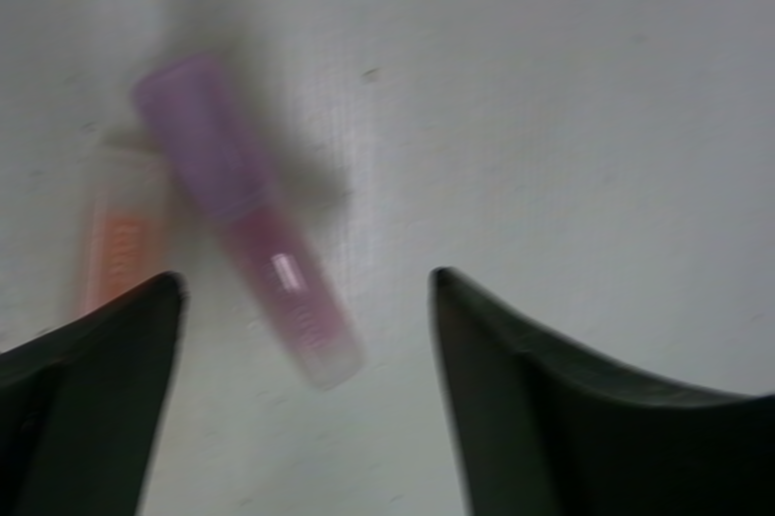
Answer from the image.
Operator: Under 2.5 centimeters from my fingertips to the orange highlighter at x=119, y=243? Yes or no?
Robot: No.
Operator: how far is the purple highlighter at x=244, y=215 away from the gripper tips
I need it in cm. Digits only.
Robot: 3.0
